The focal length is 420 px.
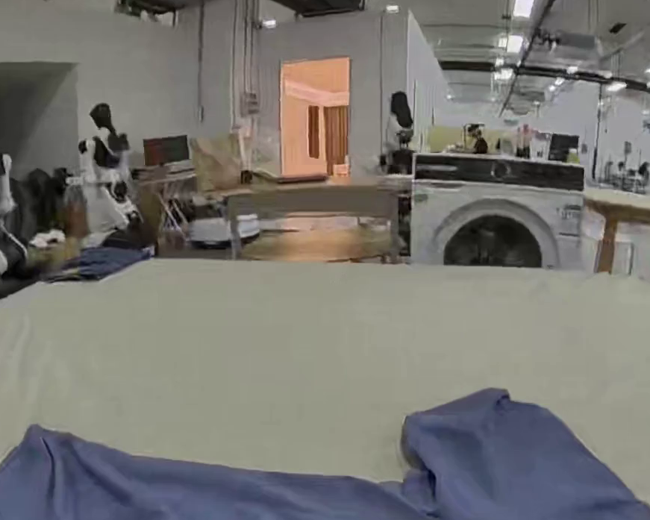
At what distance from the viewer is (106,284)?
1044mm

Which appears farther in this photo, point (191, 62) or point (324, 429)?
point (191, 62)

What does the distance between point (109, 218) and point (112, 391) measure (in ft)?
12.580

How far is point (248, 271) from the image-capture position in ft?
3.494

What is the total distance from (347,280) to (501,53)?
7.601 m

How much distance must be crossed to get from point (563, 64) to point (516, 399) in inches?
322.22

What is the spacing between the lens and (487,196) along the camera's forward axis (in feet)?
4.379

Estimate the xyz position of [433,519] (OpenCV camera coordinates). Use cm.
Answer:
(7.5, 18.9, 26.2)

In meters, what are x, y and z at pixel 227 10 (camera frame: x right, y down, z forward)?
(-1.595, -3.768, 5.779)

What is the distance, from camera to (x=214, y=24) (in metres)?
5.877

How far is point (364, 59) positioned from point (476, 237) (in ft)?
18.084

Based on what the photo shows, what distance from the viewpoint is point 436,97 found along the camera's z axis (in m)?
7.280

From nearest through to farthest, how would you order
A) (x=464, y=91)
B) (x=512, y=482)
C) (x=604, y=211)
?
(x=512, y=482)
(x=604, y=211)
(x=464, y=91)

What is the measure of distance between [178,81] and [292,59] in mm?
1724

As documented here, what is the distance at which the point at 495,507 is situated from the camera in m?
0.264

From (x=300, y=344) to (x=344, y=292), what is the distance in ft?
0.857

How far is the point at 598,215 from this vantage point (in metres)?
1.229

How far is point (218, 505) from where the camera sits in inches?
11.63

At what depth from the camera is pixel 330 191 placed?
1.632m

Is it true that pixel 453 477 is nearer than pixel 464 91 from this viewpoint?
Yes

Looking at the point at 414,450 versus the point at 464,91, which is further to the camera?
the point at 464,91

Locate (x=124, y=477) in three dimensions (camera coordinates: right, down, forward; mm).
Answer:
(-196, 184, 334)

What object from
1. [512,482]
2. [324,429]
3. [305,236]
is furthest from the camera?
[305,236]
